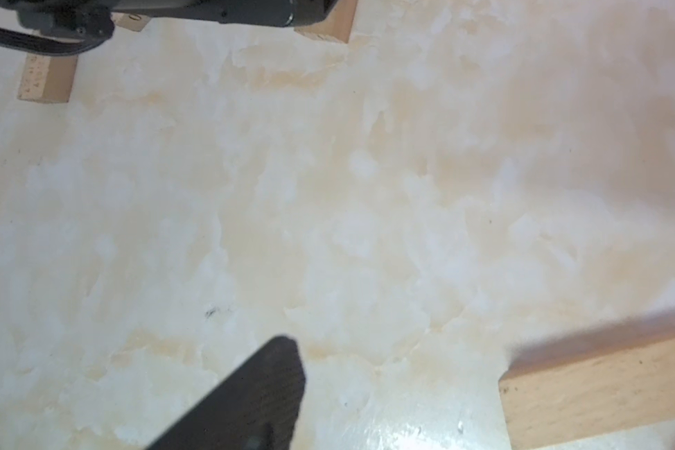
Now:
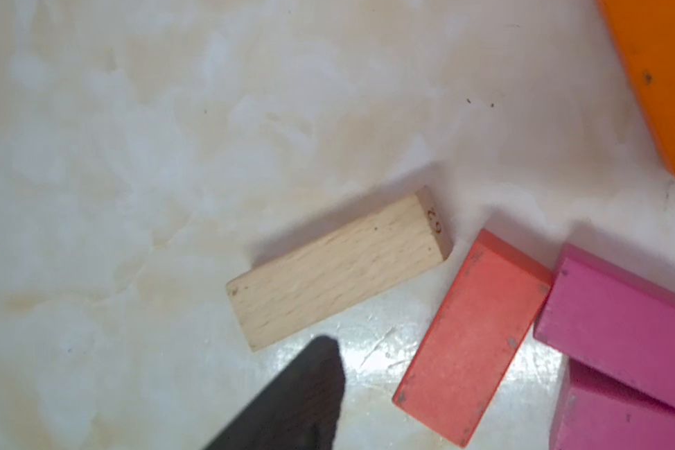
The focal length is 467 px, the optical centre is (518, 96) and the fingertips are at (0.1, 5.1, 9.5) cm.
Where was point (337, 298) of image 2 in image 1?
[597, 421]
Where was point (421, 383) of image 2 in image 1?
out of view
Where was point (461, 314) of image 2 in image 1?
out of view
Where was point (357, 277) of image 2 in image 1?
[618, 405]
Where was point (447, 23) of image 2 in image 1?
out of view
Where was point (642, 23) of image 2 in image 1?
out of view
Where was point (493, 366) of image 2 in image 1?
out of view
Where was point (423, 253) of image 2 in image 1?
out of view
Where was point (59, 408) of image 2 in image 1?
out of view
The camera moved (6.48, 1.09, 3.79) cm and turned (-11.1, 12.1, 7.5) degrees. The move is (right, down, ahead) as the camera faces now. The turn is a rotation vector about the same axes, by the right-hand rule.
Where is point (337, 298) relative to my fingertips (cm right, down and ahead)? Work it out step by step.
Match in image 1: (597, 421)
Lens distortion: small
Corrected for the turn = (597, 421) rotated by (11.1, -12.1, -7.5) degrees = (526, 292)
Parallax in x = 526 - 337 = 189 px
Pixels from centre = 526 - 518 = 8 px
Depth = (focal length × move right - pixels from centre × move ahead) / parallax = (467 × 6.48 - 8 × 3.79) / 189 = (3026.16 - 30.32) / 189 = 2995.84 / 189 = 15.9 cm
Right of the camera ≈ -6.2 cm
Down from the camera ≈ 6.4 cm
From the fingertips = (right, down, depth) - fingertips = (-6.2, 6.4, 15.9) - (0.1, 5.1, 9.5) = (-6.3, 1.3, 6.4) cm
Between the fingers? no
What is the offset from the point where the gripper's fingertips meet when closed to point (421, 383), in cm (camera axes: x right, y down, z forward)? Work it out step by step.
Match in image 1: out of view, so can't triangulate
Estimated depth ≈ 16.0 cm
Right of the camera ≈ -3.3 cm
Down from the camera ≈ 9.2 cm
From the fingertips = (right, down, depth) - fingertips = (-3.3, 9.2, 16.0) - (0.1, 5.1, 9.5) = (-3.4, 4.1, 6.5) cm
Between the fingers? no
